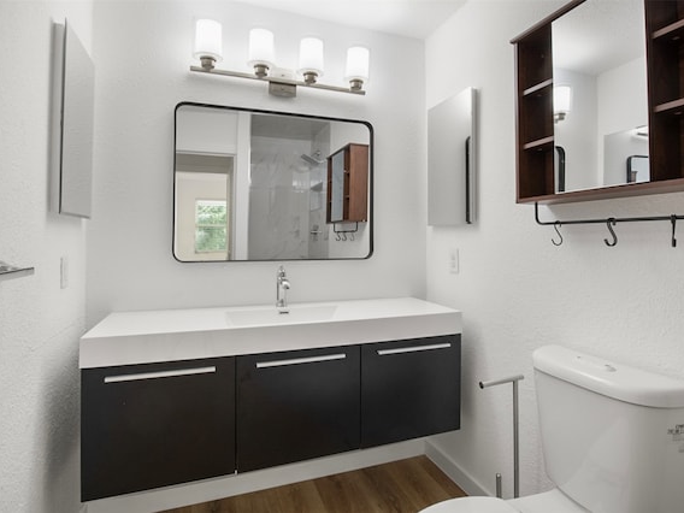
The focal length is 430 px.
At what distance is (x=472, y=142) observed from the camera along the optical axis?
1.99 meters

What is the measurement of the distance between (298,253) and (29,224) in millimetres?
1172

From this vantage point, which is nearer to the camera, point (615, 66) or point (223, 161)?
point (615, 66)

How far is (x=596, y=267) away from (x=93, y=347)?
1.71 m

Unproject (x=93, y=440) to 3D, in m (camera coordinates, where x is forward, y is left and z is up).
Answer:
(1.46, 0.83, -0.61)

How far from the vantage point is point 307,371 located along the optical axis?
169 cm

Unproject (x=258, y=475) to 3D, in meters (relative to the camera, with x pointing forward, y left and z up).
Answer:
(2.08, 0.40, -1.06)

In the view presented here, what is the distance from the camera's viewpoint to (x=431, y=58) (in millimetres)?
2401

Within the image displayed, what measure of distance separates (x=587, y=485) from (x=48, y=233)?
1.84m

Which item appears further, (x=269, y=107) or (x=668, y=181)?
(x=269, y=107)

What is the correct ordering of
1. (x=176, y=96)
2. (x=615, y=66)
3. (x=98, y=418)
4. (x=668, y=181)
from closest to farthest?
(x=668, y=181) → (x=615, y=66) → (x=98, y=418) → (x=176, y=96)

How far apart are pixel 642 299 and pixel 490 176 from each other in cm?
86

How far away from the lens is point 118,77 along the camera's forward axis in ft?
6.41

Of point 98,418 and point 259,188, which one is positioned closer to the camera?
point 98,418

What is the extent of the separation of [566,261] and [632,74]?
0.63 m

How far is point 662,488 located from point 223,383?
1.36 metres

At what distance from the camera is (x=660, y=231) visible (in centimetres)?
119

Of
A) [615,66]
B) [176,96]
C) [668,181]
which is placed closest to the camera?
[668,181]

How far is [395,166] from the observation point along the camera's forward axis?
242cm

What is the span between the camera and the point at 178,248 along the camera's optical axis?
2.04m

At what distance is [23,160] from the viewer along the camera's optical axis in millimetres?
1232

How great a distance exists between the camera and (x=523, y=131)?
1.52 m

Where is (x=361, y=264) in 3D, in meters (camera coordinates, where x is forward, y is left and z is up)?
(2.36, -0.11, -0.04)
